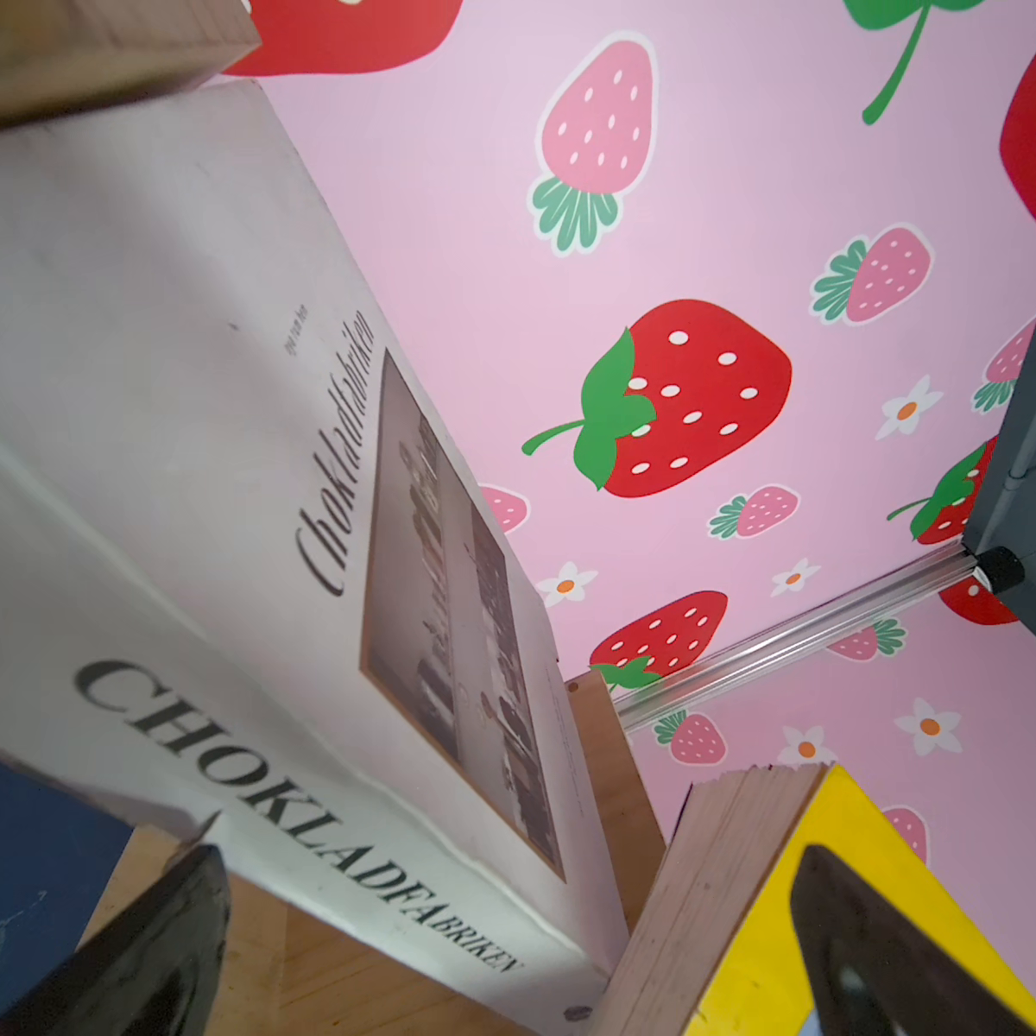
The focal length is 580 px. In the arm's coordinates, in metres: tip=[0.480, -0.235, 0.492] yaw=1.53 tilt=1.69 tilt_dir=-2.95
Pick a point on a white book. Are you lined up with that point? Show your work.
White book: at (97, 502)
Spot straight below the gripper: (424, 922)
Error right in the picture ~ -0.075 m
Error up in the picture ~ -0.016 m, after correcting for the viewing angle (in raw pixels, the point is above the landing spot)
Picture right, in the arm's axes = (cos(yaw), sin(yaw)) = (cos(1.53), sin(1.53)) = (0.041, 0.999)
Picture up, in the arm's axes = (-sin(yaw), cos(yaw)) = (-0.999, 0.041)
Move = error right * picture right + error up * picture up = -0.075 * (0.041, 0.999) + (-0.016) * (-0.999, 0.041) = (0.013, -0.076) m
Goal = tip + move = (0.480, -0.235) + (0.013, -0.076) = (0.493, -0.311) m
Length of the move = sqrt(0.013**2 + (-0.076)**2) = 0.077 m
Lined up (within 0.02 m)? 0.077 >= 0.02, so no
